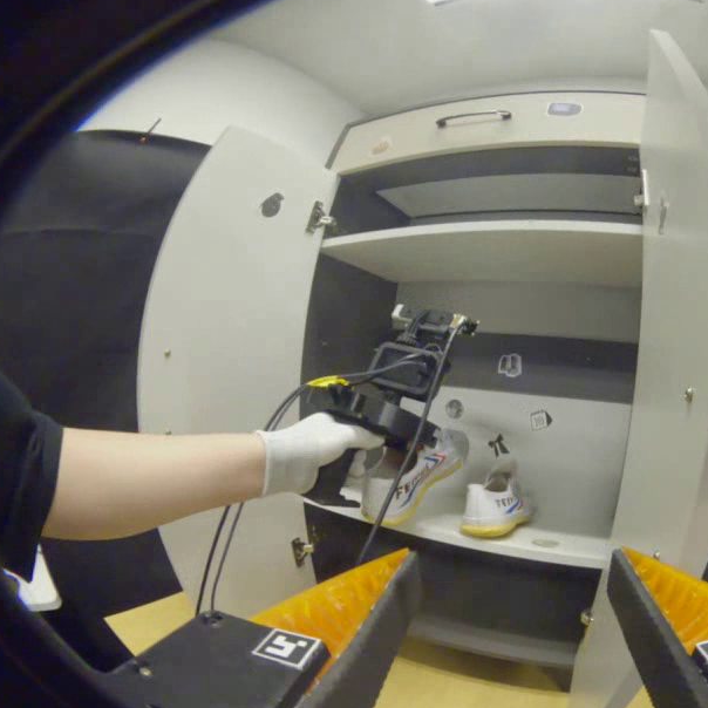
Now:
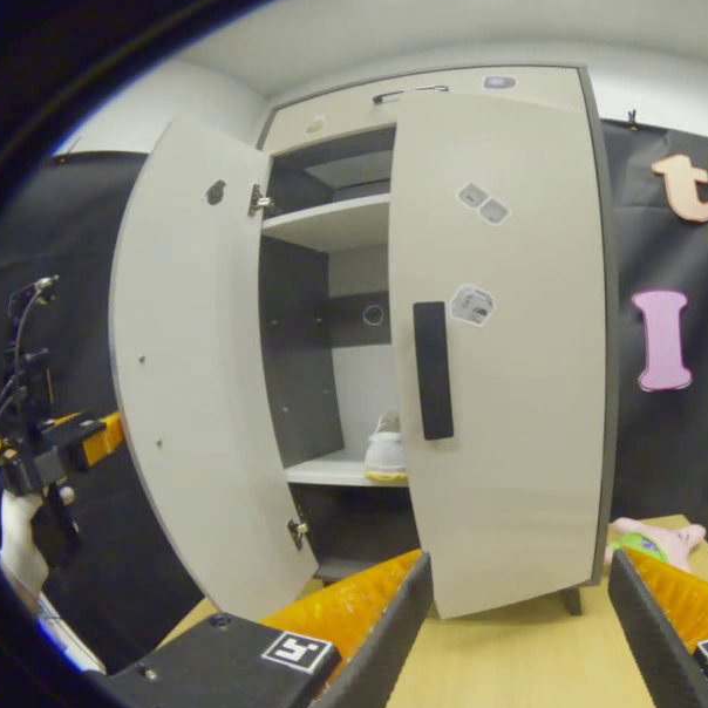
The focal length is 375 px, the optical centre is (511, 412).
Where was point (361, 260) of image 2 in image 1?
[432, 294]
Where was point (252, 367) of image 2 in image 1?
[289, 384]
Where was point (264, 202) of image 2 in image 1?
[326, 220]
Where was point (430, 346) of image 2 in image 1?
moved
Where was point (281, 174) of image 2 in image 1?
[350, 194]
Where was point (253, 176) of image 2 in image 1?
[317, 193]
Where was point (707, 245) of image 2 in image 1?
out of view
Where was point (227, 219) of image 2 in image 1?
[282, 233]
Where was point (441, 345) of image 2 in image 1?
moved
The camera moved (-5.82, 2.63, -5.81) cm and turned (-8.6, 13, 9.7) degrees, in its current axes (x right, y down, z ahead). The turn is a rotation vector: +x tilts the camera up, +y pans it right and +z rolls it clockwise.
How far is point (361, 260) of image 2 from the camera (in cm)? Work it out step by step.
Same point in image 1: (432, 294)
Lens distortion: too large to triangulate
Estimated depth: about 68.7 cm
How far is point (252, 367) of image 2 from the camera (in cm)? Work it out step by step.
Same point in image 1: (289, 384)
Lens distortion: too large to triangulate
Estimated depth: about 44.2 cm
